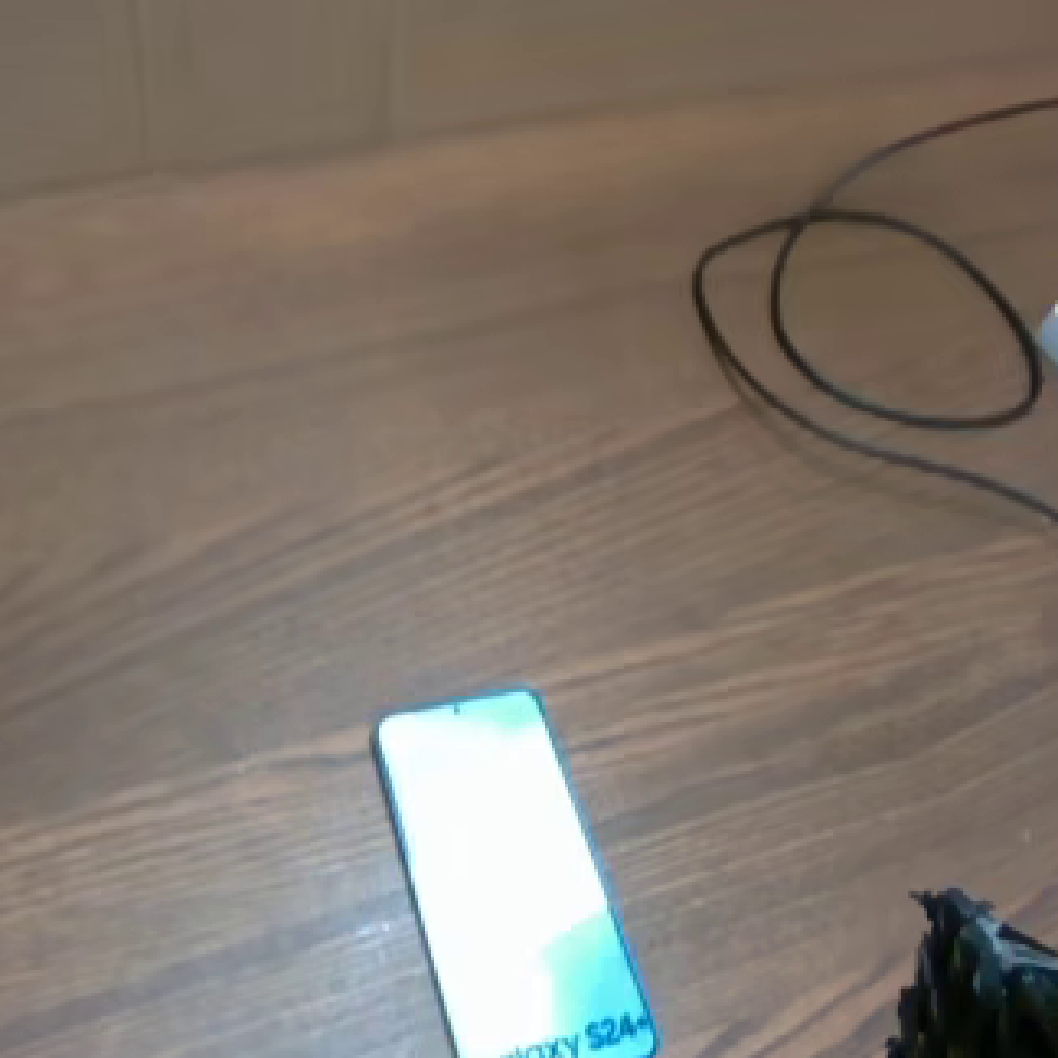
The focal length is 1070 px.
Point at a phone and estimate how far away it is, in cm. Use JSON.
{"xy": [540, 991], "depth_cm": 40.3}
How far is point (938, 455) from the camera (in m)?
0.581
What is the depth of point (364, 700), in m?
0.467
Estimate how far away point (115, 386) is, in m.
0.544
